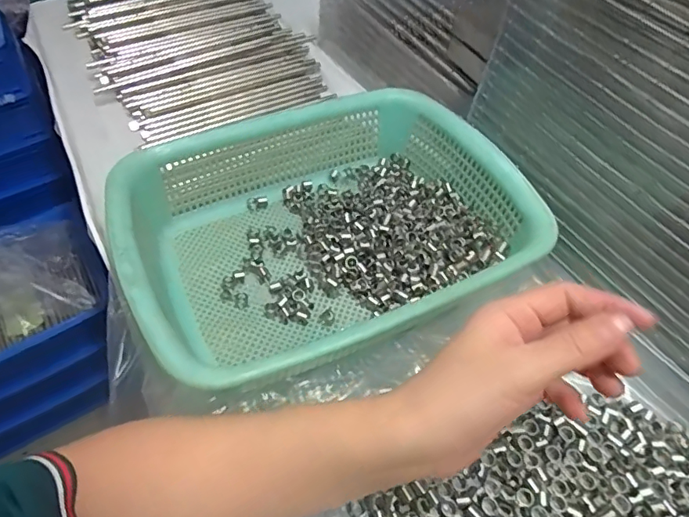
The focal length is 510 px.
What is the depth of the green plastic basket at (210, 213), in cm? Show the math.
Edge pixels: (124, 300), (531, 184)
True span ≈ 33.5 cm
Apparent span = √((531 − 124)² + (300 − 184)²) = 423 px
Depth = focal length × true span / apparent span = 510 × 33.5 / 423 = 40.4 cm
